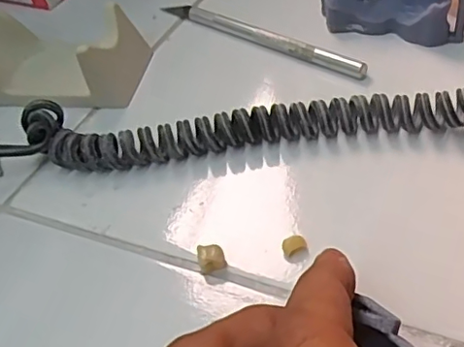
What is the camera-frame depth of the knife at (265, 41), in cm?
30.5
